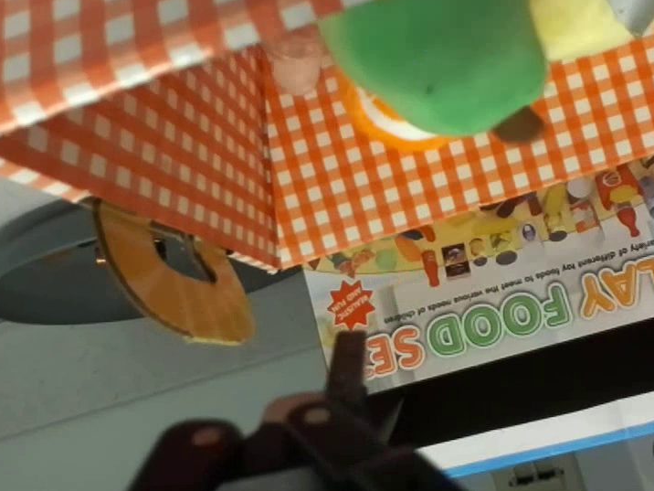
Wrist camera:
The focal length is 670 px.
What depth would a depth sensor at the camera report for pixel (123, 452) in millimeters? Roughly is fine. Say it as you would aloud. six hundred sixty-eight millimetres
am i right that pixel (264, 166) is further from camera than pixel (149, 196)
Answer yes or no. yes
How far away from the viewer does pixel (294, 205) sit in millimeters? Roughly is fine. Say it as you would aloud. two hundred ninety-six millimetres
